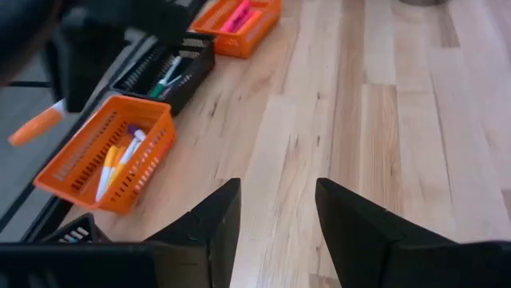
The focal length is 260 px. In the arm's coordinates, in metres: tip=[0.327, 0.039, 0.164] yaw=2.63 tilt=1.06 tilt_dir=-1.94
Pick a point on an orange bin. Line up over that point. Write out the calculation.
Orange bin: at (68, 177)
Spot straight below the gripper: (313, 282)
Gap right in the image ≈ -0.295 m
Gap up in the image ≈ 0.128 m
Image right, in the arm's axes = (cos(yaw), sin(yaw)) = (cos(2.63), sin(2.63)) = (-0.872, 0.490)
Image up, in the arm's axes = (-sin(yaw), cos(yaw)) = (-0.490, -0.872)
Move = gap right · image right + gap up · image up = -0.295 · (-0.872, 0.490) + 0.128 · (-0.490, -0.872) = (0.195, -0.256) m
Target = tip + move = (0.327, 0.039) + (0.195, -0.256) = (0.522, -0.217) m
Distance to move = √(0.195² + (-0.256)²) = 0.322 m
Already lined up (within 0.02 m)? 0.322 ≥ 0.02, so no
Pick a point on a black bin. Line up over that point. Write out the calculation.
Black bin: at (136, 84)
Spot straight below the gripper: (313, 282)
Gap right in the image ≈ -0.245 m
Gap up in the image ≈ 0.295 m
Image right, in the arm's axes = (cos(yaw), sin(yaw)) = (cos(2.63), sin(2.63)) = (-0.872, 0.490)
Image up, in the arm's axes = (-sin(yaw), cos(yaw)) = (-0.490, -0.872)
Move = gap right · image right + gap up · image up = -0.245 · (-0.872, 0.490) + 0.295 · (-0.490, -0.872) = (0.069, -0.377) m
Target = tip + move = (0.327, 0.039) + (0.069, -0.377) = (0.396, -0.338) m
Distance to move = √(0.069² + (-0.377)²) = 0.383 m
Already lined up (within 0.02 m)? 0.383 ≥ 0.02, so no
